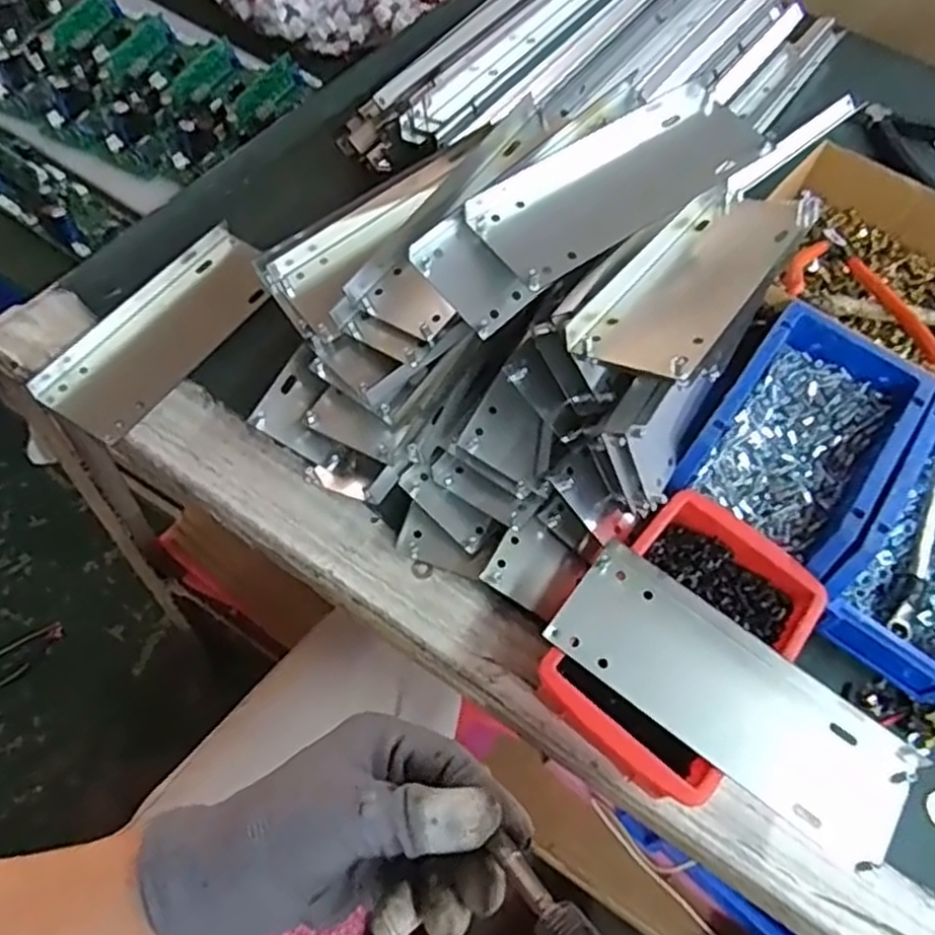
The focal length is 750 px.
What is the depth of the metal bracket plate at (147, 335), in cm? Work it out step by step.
Edges: (61, 415), (257, 251)
Physical size ~ 17.1 cm
Apparent size = sqrt((257 - 61)**2 + (415 - 251)**2) = 256 px
Depth = focal length * physical size / apparent size = 750 * 17.1 / 256 = 50.1 cm
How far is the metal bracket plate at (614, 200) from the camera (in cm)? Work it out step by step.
Edges: (492, 251), (732, 111)
Physical size ~ 16.5 cm
Apparent size = sqrt((732 - 492)**2 + (251 - 111)**2) = 278 px
Depth = focal length * physical size / apparent size = 750 * 16.5 / 278 = 44.5 cm
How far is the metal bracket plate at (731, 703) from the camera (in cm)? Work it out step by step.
Edges: (575, 587), (898, 822)
Physical size ~ 19.7 cm
Apparent size = sqrt((898 - 575)**2 + (822 - 587)**2) = 399 px
Depth = focal length * physical size / apparent size = 750 * 19.7 / 399 = 37.0 cm
